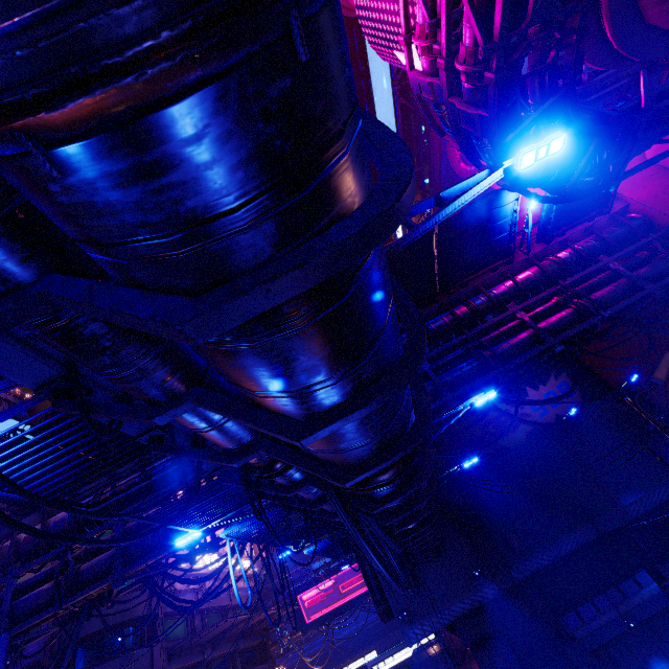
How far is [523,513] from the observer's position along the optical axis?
63.2 feet

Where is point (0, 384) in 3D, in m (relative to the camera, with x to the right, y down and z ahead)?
(-3.48, 0.52, 3.48)

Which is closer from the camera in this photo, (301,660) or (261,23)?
(261,23)

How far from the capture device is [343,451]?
11.8 ft

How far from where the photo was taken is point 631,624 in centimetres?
1603

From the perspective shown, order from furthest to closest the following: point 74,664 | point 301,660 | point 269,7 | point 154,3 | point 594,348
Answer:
point 301,660 > point 594,348 > point 74,664 > point 269,7 > point 154,3

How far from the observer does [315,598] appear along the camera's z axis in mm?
36844

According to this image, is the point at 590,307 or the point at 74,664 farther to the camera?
the point at 74,664

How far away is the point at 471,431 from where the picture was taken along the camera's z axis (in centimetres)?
2605

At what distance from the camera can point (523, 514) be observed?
19203 mm

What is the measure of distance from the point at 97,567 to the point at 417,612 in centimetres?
1651

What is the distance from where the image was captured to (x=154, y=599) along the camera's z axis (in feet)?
71.5

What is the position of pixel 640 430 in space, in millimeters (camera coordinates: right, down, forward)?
(19352, 6054, 21172)

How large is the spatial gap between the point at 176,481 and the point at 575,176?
1466 cm

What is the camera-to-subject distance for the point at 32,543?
15.2 meters

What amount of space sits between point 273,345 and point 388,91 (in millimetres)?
35567

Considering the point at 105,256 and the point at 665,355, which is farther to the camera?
the point at 665,355

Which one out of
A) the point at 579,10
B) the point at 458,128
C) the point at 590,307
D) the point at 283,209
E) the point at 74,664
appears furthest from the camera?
the point at 74,664

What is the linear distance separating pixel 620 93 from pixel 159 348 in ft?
61.2

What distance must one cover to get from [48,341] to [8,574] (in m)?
19.8

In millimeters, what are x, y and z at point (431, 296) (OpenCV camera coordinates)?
(4815, -1900, 16656)

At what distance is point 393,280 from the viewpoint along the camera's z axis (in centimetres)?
333

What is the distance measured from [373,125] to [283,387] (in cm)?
180
